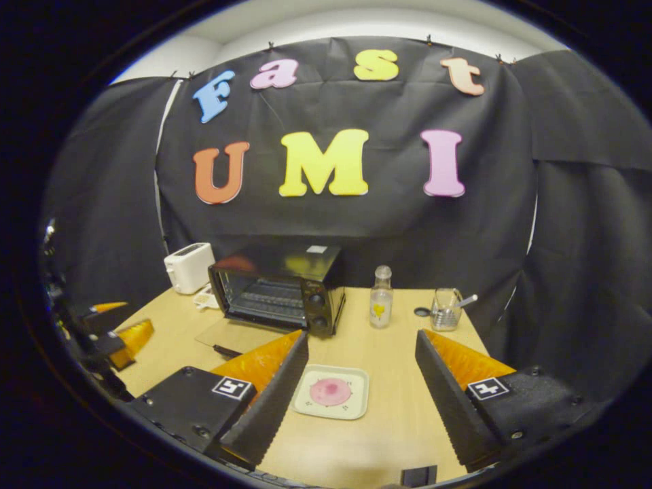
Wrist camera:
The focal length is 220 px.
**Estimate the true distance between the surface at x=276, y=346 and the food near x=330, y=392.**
Best guess: 13.3 in.

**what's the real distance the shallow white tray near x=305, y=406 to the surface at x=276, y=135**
I'd say 39.7 in.

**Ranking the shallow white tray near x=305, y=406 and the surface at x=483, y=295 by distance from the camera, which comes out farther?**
The surface at x=483, y=295, it's more distant.

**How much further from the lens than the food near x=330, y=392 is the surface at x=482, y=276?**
Something like 16.1 in.

